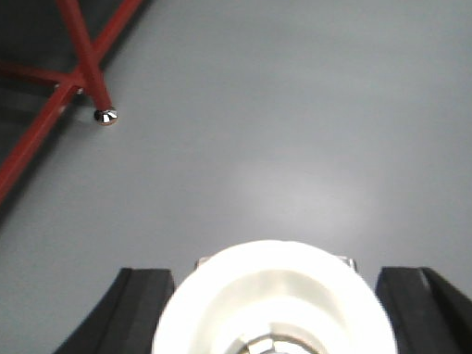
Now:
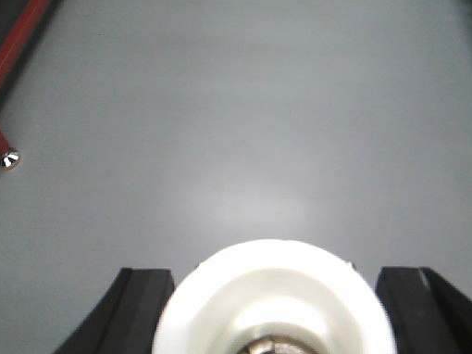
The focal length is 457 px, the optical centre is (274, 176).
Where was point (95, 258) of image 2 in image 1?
[169, 224]
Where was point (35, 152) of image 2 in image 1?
[129, 114]
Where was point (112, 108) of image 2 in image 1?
[205, 84]
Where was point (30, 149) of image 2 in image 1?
[125, 110]
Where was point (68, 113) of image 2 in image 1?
[164, 82]
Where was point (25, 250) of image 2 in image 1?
[108, 204]
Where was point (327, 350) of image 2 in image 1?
moved
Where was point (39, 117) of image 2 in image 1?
[138, 82]
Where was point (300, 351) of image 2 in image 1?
moved
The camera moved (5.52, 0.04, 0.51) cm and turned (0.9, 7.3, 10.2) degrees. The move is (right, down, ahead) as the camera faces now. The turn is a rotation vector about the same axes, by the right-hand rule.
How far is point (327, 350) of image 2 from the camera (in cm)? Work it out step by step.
Match in image 1: it moved, so can't triangulate
Estimated depth ~ 10.7 cm
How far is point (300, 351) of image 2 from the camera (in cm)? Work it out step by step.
Match in image 1: it moved, so can't triangulate
Estimated depth ~ 10.8 cm
